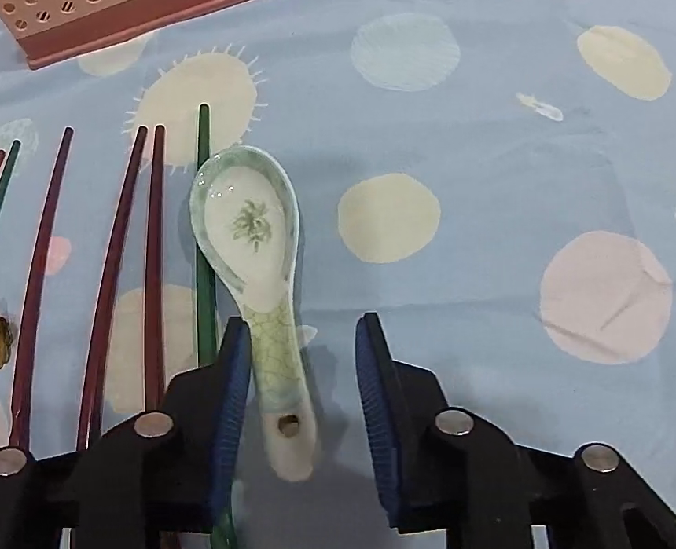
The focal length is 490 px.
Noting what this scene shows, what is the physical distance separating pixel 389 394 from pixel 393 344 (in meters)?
0.060

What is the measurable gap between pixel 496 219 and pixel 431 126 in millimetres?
46

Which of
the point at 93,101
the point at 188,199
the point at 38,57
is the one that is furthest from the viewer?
the point at 38,57

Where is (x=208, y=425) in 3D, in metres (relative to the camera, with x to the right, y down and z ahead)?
(-0.022, 0.027, 0.082)

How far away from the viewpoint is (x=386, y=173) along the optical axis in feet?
0.568

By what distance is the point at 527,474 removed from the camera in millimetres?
75

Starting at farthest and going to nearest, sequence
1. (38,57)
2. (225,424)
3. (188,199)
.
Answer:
(38,57) → (188,199) → (225,424)

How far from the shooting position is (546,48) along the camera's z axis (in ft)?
0.609

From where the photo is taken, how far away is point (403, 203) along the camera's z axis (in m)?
0.167

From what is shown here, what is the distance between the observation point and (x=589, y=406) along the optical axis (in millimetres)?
131

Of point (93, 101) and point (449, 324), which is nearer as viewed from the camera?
point (449, 324)

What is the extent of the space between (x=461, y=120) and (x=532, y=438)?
0.118m

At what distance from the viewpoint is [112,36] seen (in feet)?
0.768

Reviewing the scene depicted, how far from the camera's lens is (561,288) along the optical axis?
146 mm

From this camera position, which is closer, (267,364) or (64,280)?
(267,364)

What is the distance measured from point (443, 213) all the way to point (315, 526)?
109 millimetres

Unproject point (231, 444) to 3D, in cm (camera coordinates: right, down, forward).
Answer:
(-2.0, 3.3, 8.8)

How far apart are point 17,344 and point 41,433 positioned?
41mm

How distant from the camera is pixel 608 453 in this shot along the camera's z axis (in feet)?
0.234

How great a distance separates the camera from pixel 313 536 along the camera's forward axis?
13.0cm

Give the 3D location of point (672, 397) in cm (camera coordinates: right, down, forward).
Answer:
(10.7, 4.3, 12.6)

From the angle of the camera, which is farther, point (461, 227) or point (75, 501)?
point (461, 227)

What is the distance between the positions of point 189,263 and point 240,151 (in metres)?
0.045
